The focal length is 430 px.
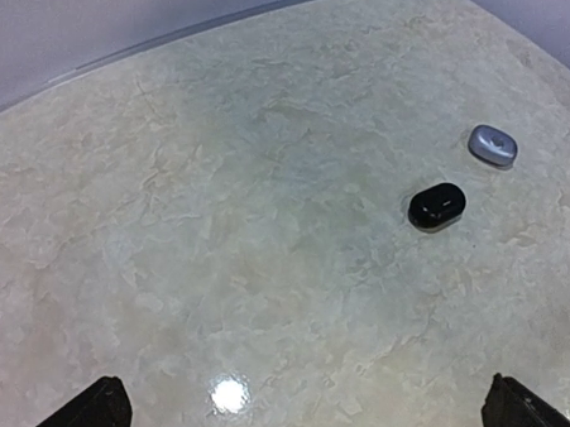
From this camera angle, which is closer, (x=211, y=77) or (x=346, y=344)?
(x=346, y=344)

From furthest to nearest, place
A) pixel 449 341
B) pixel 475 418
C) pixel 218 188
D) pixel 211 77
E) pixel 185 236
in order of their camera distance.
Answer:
pixel 211 77 → pixel 218 188 → pixel 185 236 → pixel 449 341 → pixel 475 418

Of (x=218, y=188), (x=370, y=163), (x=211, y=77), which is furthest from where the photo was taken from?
(x=211, y=77)

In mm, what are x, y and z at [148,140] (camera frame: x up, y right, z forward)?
(78, -150, 452)

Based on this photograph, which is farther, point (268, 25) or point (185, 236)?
point (268, 25)

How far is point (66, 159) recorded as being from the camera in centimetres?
42.7

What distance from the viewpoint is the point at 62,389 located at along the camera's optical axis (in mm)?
298

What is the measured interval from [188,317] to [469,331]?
0.247 metres

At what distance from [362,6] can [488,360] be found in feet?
1.941

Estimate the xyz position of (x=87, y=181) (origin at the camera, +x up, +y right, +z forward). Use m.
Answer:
(0.031, -0.204, 0.414)

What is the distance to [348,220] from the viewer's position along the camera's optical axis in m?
0.417

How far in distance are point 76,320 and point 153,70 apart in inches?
13.23

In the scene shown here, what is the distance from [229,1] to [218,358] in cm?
53.0

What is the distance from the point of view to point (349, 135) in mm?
483

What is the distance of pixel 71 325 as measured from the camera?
330 millimetres

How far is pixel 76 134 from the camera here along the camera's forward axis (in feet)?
1.476

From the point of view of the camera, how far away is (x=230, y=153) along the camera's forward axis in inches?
17.77

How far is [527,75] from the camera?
2.014ft

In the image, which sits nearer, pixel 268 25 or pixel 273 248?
pixel 273 248

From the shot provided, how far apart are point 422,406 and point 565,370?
0.157 metres

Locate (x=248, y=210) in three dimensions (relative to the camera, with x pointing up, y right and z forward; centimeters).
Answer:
(0.3, -3.5, 41.3)

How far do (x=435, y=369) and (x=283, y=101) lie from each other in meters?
0.343

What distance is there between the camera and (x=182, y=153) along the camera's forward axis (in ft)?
1.466
